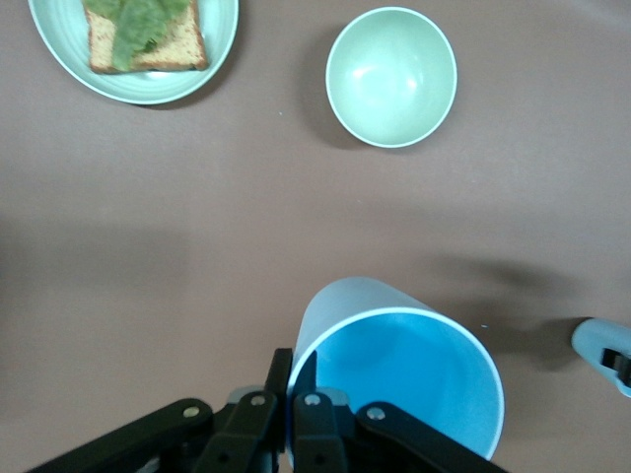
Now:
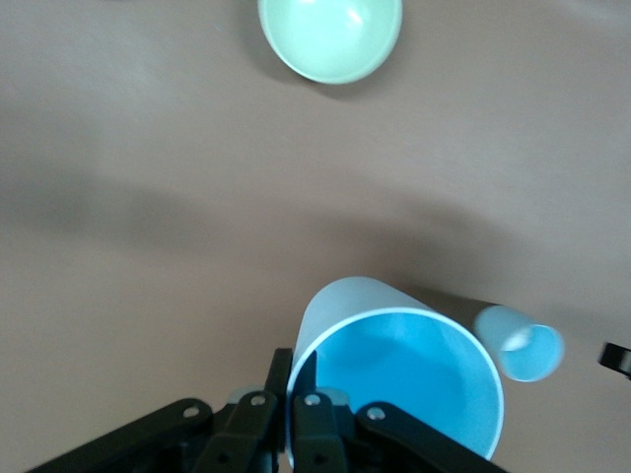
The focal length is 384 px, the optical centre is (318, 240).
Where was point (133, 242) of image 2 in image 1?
[232, 324]
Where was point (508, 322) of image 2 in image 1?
[609, 336]
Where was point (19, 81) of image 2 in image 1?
[113, 199]
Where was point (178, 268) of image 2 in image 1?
[277, 340]
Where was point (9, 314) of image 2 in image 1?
[129, 411]
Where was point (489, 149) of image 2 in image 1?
[554, 170]
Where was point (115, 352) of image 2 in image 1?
hidden
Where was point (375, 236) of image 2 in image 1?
[457, 275]
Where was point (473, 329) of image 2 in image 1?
[568, 345]
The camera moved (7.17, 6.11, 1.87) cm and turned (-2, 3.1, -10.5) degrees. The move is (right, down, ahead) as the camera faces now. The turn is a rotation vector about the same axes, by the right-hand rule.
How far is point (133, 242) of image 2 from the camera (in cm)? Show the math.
Same point in image 1: (232, 324)
Lens distortion: small
With the camera's turn undone = (232, 324) rotated by (2, -3.1, 10.5) degrees = (198, 292)
Parallax in x = 198 − 133 = 65 px
Pixels from centre = 198 − 318 = -120 px
Depth = (focal length × move right − pixels from centre × move ahead) ÷ parallax = (384 × 7.17 − (-120) × 1.87) ÷ 65 = (2753.28 − (-224.4)) ÷ 65 = 2977.68 ÷ 65 = 45.8 cm
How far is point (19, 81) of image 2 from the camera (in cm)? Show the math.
Same point in image 1: (113, 199)
Lens distortion: small
With the camera's turn undone = (113, 199) rotated by (2, -3.1, 10.5) degrees = (97, 144)
Parallax in x = 97 − 19 = 78 px
Pixels from centre = 97 − 318 = -221 px
Depth = (focal length × move right − pixels from centre × move ahead) ÷ parallax = (384 × 7.17 − (-221) × 1.87) ÷ 78 = (2753.28 − (-413.27)) ÷ 78 = 3166.55 ÷ 78 = 40.6 cm
